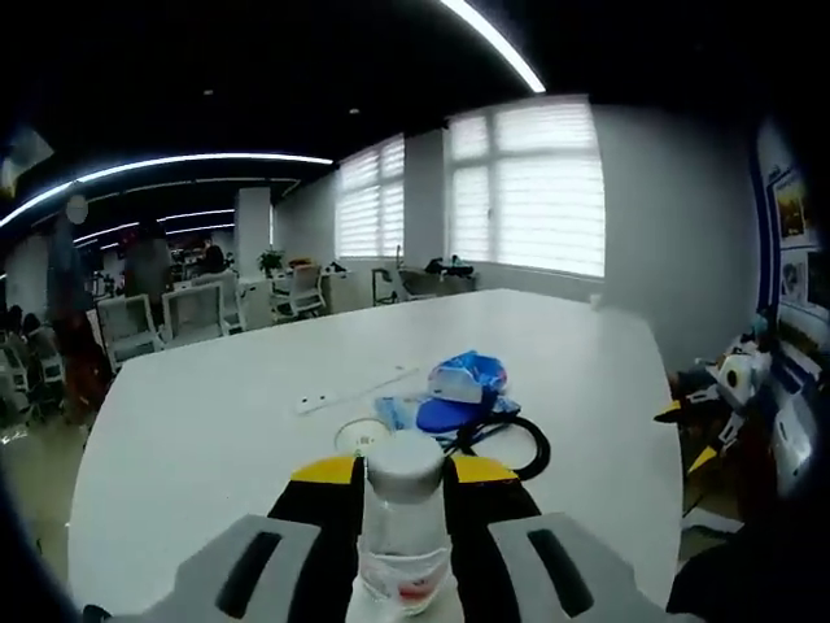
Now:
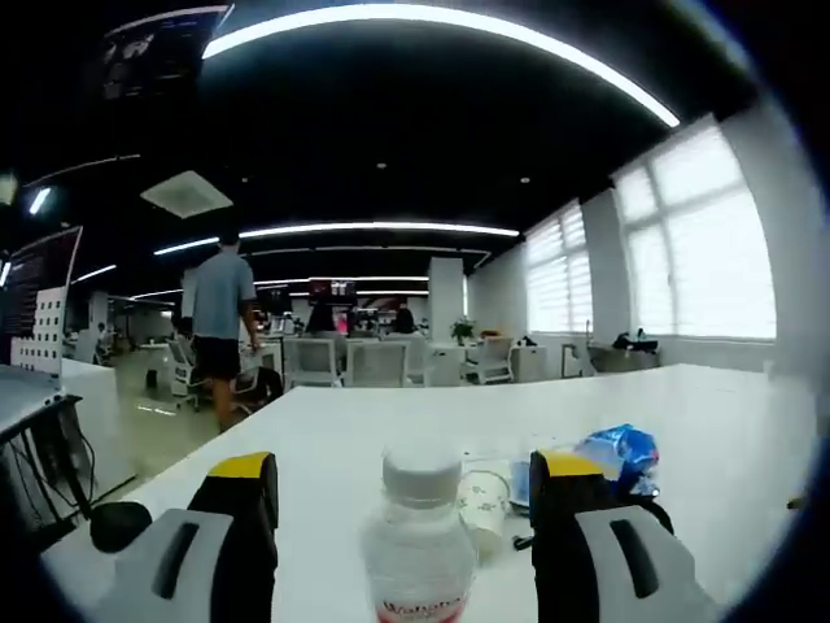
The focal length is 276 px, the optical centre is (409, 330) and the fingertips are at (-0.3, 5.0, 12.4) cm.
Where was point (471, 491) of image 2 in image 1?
[363, 441]
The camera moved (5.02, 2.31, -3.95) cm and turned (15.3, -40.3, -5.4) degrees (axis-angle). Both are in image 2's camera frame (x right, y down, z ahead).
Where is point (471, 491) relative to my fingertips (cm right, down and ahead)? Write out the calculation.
Same point in image 1: (363, 441)
Lens distortion: too large to triangulate
Depth ≈ 24.7 cm
Right of the camera ≈ 6.5 cm
Down from the camera ≈ 16.8 cm
From the fingertips = (right, down, depth) - fingertips = (6.5, 16.8, 24.7) - (-0.3, 5.0, 12.4) = (6.8, 11.8, 12.3) cm
Between the fingers? no
